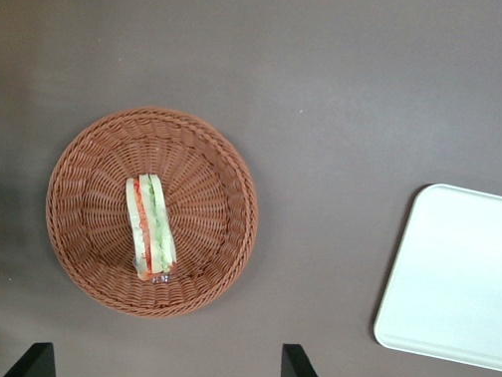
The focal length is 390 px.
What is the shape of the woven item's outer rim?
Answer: The outer rim is round.
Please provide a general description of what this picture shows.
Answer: The picture shows a brown woven basket holding a sandwich with layered fillings on a grey surface, with a white tray-like object partly visible at the right and dark gripper tips at the bottom edge.
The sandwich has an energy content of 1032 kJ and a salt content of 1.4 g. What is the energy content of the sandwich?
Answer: The energy content of the sandwich is 1032 kJ.
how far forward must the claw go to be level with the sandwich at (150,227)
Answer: ~34.8 centimetres
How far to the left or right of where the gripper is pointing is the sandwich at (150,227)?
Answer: left 5.0 centimetres
